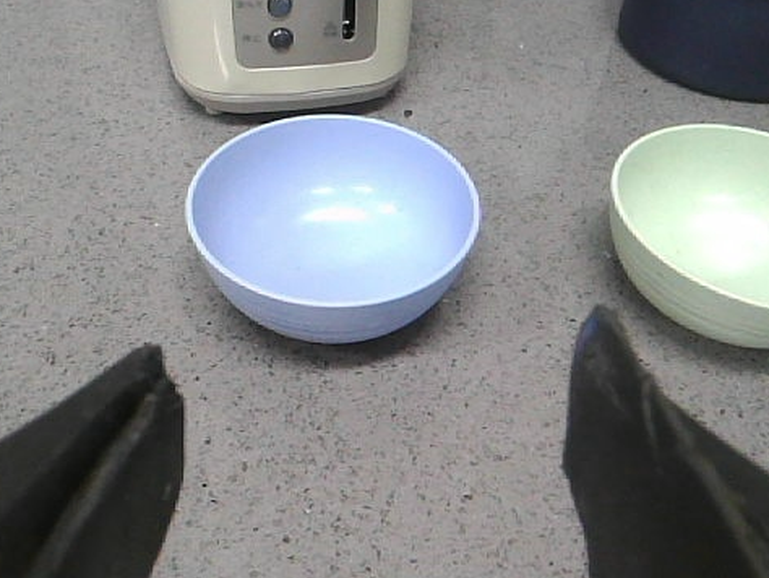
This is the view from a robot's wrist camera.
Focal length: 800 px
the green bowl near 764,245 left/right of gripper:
right
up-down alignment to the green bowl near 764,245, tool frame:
8.4 cm down
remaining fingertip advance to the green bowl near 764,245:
29.8 cm
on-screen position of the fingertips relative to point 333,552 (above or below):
above
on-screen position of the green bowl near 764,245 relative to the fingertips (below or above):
above
